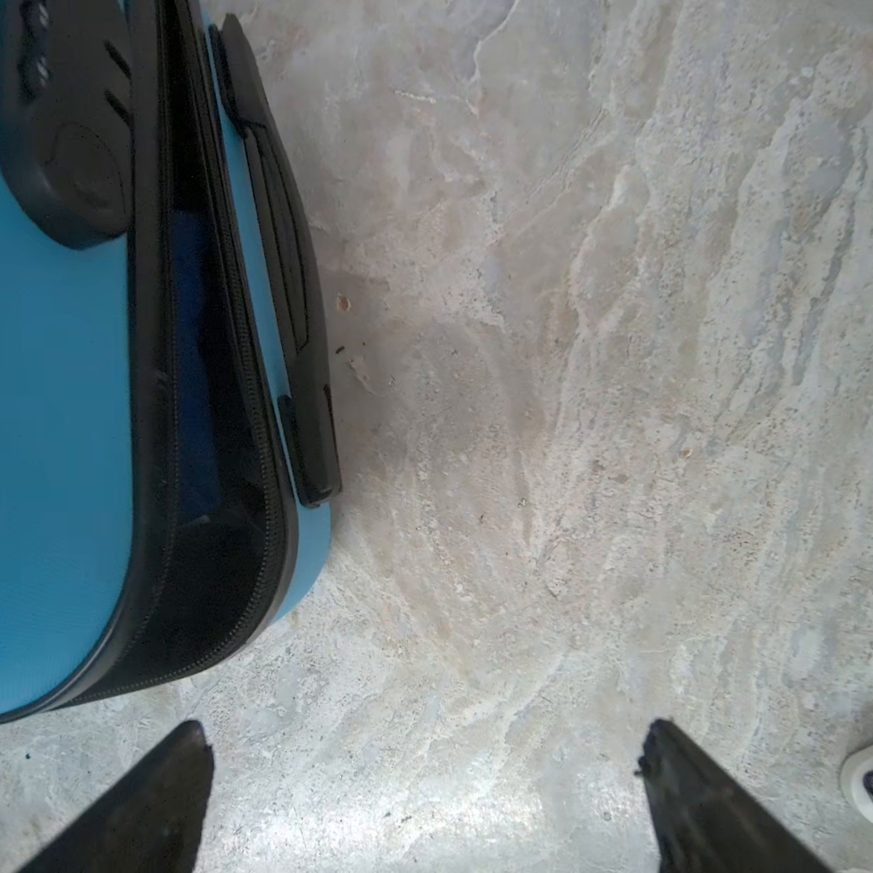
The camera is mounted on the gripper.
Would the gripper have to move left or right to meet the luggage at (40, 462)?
left
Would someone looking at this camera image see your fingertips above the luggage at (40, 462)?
no
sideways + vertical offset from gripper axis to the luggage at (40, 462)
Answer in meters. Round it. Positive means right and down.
[-0.08, -0.04]
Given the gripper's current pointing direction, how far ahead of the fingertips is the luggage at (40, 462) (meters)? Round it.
0.04
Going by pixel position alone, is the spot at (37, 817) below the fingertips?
yes
